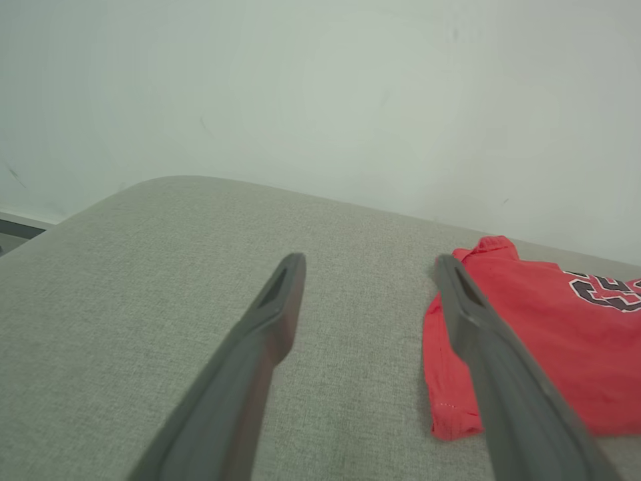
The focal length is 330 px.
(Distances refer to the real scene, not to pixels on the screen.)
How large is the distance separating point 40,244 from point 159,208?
10.8 cm

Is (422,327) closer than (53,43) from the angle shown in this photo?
Yes

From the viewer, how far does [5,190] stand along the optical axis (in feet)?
2.481

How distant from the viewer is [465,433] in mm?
169

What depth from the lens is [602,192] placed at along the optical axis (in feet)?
1.759

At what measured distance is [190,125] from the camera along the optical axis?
622 millimetres

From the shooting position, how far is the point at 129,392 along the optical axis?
7.53 inches

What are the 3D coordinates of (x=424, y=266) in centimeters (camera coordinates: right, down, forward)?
(10.6, 2.7, 31.6)

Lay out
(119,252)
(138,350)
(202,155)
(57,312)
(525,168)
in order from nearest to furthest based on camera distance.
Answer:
(138,350), (57,312), (119,252), (525,168), (202,155)

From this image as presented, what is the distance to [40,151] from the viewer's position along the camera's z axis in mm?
697

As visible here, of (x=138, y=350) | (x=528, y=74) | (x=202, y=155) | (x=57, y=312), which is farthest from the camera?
(x=202, y=155)

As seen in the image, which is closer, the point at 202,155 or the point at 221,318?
the point at 221,318

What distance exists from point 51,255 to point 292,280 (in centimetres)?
29.9

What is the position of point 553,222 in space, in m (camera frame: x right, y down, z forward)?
(0.454, -0.036, 0.577)

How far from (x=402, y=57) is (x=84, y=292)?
523 millimetres

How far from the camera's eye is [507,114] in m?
0.517

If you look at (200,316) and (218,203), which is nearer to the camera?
(200,316)

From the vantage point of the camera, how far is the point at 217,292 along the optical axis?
0.858ft

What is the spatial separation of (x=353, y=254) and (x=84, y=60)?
2.035 ft

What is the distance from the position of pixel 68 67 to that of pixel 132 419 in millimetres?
686

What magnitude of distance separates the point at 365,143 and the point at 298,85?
0.483 ft

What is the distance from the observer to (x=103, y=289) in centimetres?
25.8

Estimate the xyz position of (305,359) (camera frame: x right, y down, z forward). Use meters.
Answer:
(-0.010, 0.080, 0.214)
